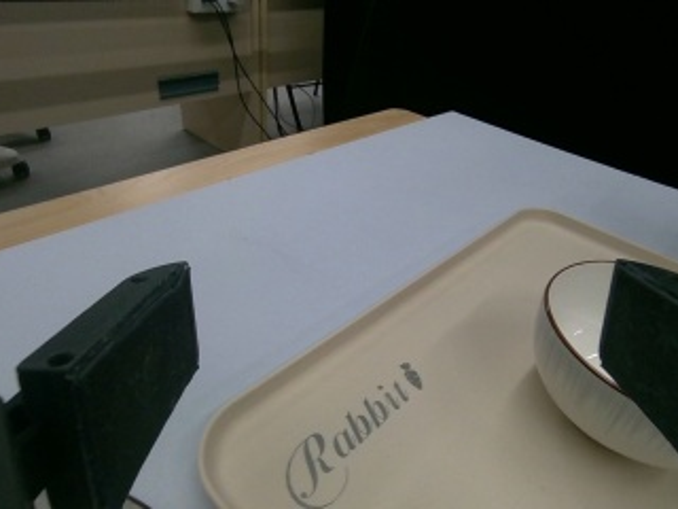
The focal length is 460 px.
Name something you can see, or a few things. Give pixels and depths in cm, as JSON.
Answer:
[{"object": "tray", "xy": [490, 423], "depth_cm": 24.6}]

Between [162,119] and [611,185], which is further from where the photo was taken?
[162,119]

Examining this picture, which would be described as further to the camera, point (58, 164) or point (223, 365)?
point (58, 164)

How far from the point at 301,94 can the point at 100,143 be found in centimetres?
85.9

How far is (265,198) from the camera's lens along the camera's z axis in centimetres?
43.2

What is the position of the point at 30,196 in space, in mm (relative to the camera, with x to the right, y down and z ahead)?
(-995, -188, 1493)

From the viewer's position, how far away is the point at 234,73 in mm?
1546

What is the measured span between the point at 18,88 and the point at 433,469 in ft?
4.54

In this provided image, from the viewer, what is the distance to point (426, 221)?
1.373 ft

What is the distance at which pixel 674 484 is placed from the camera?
22.3 cm

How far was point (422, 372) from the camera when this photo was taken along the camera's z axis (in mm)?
271

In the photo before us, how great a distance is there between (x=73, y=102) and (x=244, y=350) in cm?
128.9

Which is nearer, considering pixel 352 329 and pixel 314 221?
pixel 352 329

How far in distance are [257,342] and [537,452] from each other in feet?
0.55

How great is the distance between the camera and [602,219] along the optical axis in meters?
0.45

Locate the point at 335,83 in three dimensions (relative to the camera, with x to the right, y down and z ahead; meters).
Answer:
(-0.010, -0.548, 1.477)

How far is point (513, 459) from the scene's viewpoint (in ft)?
0.75

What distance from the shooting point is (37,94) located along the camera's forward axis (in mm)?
1204
